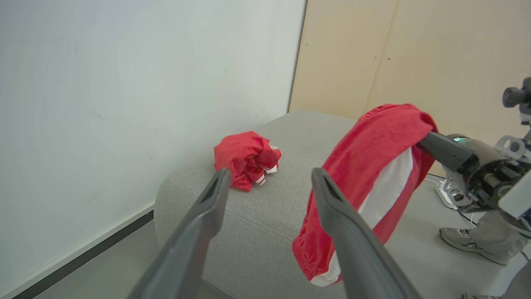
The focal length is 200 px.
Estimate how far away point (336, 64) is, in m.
1.261
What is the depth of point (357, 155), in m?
0.198
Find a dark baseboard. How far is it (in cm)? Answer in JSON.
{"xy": [67, 269], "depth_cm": 54.3}
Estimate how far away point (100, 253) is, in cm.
65.0
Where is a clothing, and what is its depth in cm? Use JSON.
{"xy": [246, 155], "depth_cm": 44.3}
